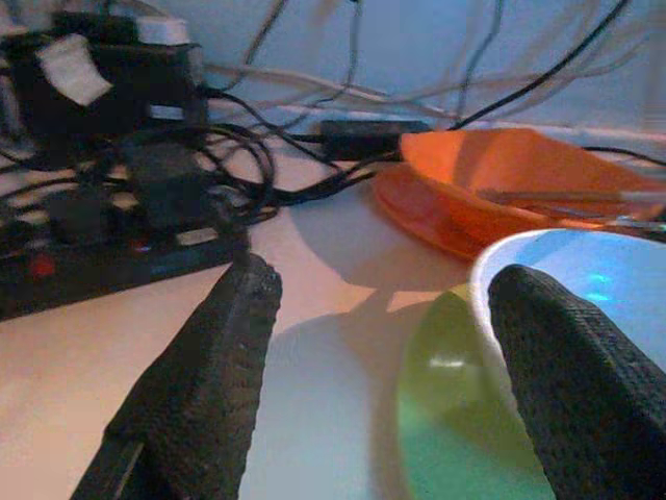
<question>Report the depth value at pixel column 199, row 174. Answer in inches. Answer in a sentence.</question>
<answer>Measured from the camera, pixel column 199, row 174 is 11 in away.</answer>
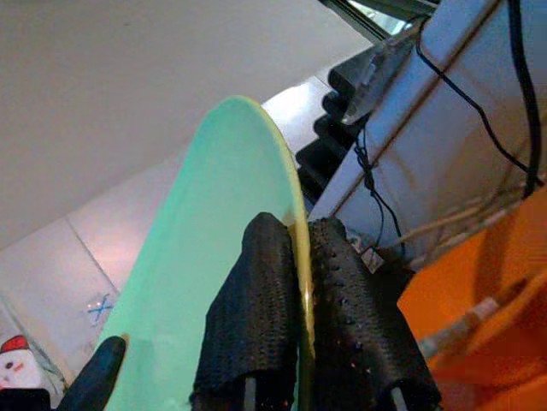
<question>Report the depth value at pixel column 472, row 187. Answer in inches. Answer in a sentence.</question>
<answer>Measured from the camera, pixel column 472, row 187 is 17 in away.</answer>
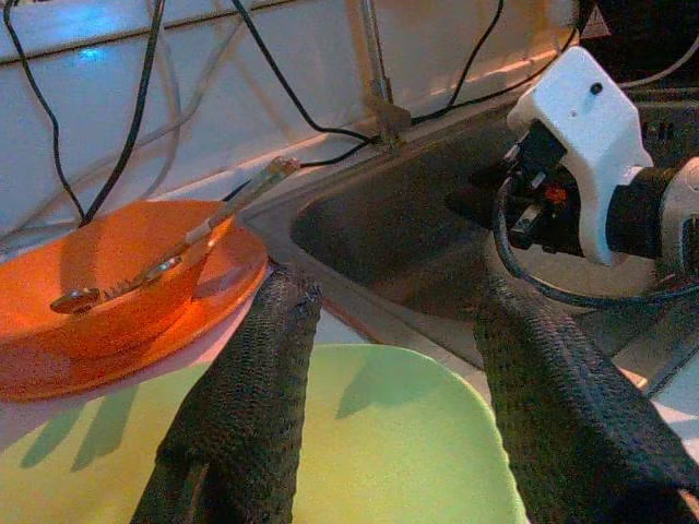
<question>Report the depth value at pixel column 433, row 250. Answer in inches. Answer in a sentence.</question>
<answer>Measured from the camera, pixel column 433, row 250 is 24 in away.</answer>
